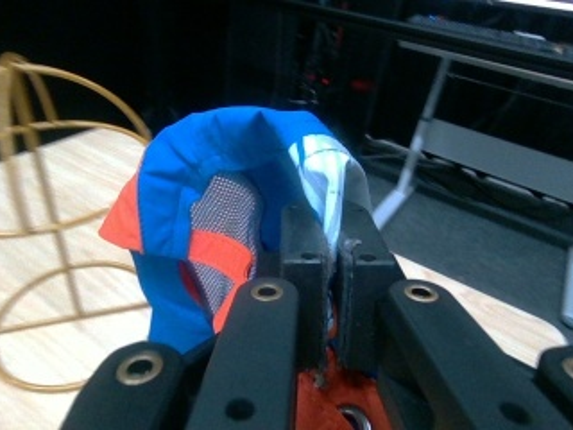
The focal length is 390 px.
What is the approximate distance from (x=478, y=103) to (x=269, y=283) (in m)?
1.875

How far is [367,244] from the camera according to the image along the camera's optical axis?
0.087 m

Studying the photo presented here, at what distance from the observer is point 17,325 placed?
376 mm

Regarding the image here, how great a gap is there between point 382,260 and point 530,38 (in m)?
1.565

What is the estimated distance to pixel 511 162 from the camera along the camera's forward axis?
1.544 meters

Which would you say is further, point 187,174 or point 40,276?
point 40,276

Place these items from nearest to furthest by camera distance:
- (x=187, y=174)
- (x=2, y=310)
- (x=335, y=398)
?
(x=335, y=398) < (x=187, y=174) < (x=2, y=310)

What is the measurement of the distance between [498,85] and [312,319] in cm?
185.5

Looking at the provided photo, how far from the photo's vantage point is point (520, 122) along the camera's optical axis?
1.663 m

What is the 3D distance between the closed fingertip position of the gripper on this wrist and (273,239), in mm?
20

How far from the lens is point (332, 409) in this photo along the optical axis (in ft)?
0.288

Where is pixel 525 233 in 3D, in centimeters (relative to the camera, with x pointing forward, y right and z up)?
(172.2, 105.6, -8.3)

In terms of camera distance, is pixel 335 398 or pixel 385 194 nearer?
pixel 335 398

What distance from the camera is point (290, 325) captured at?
2.48 inches

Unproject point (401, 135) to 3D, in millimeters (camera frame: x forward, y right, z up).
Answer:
(2083, 616, 426)

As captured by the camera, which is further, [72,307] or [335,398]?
[72,307]

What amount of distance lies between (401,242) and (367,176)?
0.487 m

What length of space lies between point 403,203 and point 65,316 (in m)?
1.622

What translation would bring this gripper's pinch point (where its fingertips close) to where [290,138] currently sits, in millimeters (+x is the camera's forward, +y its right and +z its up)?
(3, -6, 29)

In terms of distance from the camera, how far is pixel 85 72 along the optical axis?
1399mm

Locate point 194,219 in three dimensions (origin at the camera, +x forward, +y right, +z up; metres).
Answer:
(0.120, -0.028, -0.001)

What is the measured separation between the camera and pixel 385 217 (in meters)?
1.644

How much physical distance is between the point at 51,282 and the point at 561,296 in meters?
1.622

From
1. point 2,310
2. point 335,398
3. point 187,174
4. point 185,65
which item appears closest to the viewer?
point 335,398

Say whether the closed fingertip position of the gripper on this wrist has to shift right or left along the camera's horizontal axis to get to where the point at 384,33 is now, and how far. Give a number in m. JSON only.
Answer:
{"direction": "right", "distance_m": 0.255}

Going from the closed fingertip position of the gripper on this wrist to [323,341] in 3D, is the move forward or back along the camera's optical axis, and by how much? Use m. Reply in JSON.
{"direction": "back", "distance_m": 0.028}

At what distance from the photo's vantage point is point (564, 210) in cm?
189.6
